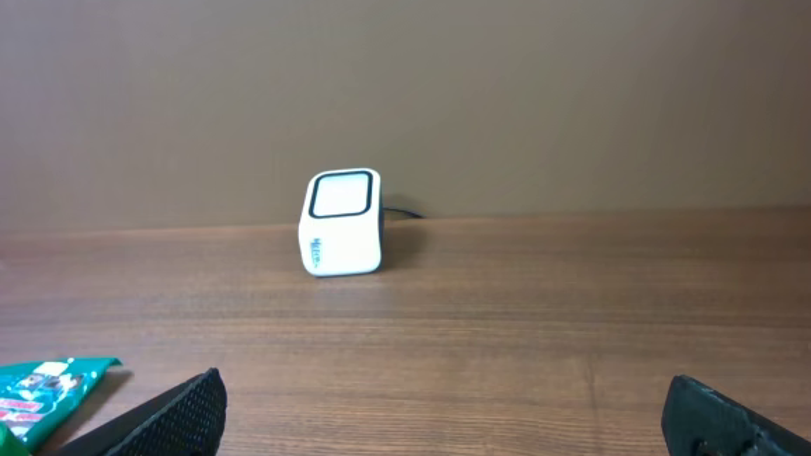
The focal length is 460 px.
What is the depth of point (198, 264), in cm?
57.3
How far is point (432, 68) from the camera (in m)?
0.557
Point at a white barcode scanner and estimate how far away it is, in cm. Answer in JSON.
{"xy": [341, 219], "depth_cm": 50.8}
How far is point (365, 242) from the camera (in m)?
0.503
